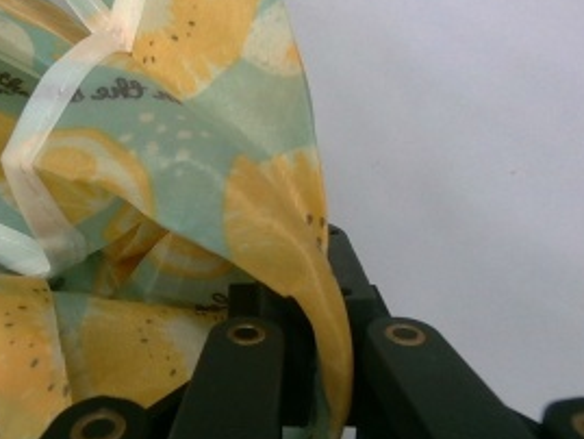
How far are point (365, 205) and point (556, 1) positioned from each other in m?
0.11

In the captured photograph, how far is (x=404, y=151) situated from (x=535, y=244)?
4.7 cm

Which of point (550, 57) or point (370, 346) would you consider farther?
point (550, 57)

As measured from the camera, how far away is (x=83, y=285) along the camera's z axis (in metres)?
0.11

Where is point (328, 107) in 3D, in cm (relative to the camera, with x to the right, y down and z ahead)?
(1.2, -3.6, 15.4)

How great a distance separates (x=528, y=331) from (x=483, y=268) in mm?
21

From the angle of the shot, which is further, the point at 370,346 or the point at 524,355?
the point at 524,355

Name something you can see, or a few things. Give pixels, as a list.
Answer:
- bag (122, 172)

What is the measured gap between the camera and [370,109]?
6.12 inches

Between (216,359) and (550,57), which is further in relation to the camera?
(550,57)

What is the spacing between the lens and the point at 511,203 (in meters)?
0.15

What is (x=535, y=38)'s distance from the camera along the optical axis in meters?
0.17

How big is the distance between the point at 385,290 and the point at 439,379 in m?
0.07

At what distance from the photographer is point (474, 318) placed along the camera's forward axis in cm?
13.7

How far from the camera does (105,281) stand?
10.6cm

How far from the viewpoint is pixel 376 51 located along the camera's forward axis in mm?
164

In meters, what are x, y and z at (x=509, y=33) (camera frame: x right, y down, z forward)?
(0.076, -0.065, 0.173)

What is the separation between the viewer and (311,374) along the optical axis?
0.08 m
